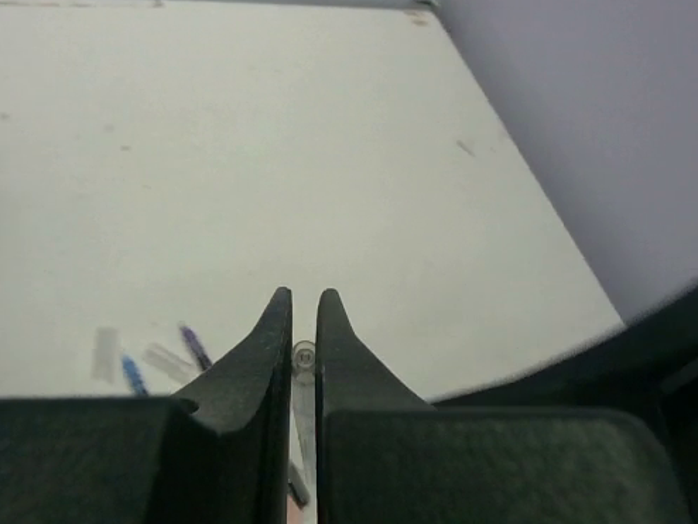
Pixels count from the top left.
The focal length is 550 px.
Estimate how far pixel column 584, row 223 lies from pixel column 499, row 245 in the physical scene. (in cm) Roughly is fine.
17 centimeters or so.
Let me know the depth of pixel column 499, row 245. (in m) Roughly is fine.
Roughly 0.69 meters from the viewpoint.
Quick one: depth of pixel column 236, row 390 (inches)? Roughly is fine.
3 inches, roughly.
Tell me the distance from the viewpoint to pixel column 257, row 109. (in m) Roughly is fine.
Looks like 0.62 meters.
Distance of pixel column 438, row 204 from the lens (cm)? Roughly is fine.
Depth: 68 centimeters.
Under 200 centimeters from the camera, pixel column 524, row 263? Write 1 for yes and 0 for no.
1
